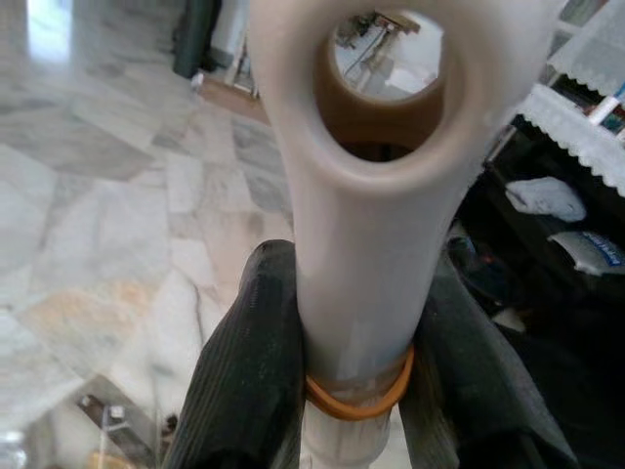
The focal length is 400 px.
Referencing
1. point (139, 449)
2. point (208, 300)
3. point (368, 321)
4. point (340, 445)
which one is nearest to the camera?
point (368, 321)

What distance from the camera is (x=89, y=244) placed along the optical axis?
99.8 centimetres

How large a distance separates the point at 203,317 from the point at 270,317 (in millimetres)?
975

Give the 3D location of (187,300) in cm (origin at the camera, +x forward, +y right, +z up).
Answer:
(99.8, -32.3, -17.2)

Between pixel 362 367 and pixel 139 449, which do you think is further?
pixel 139 449

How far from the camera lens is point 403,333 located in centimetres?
6.3

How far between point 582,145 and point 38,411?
1.630m

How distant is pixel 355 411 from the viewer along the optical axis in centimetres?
7.0

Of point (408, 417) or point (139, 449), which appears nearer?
point (408, 417)

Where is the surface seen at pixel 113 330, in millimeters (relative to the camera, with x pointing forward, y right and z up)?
(869, -442, -217)

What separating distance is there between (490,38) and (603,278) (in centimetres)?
135.0

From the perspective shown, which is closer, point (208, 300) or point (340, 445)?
point (340, 445)

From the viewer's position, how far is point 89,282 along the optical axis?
0.924 m

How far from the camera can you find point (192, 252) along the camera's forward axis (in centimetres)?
112.1

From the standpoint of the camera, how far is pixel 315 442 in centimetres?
8.6

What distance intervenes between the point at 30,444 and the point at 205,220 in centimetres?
70.8

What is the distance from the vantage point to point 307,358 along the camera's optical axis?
68 millimetres

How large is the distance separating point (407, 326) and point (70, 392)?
88.6cm

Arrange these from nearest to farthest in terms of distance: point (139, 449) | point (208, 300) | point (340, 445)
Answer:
point (340, 445) → point (139, 449) → point (208, 300)

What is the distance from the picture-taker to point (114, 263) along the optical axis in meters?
0.991

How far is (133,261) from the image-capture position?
101.5cm

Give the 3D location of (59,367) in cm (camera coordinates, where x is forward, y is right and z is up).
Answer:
(77.5, -50.1, -26.6)

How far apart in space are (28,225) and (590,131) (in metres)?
1.672
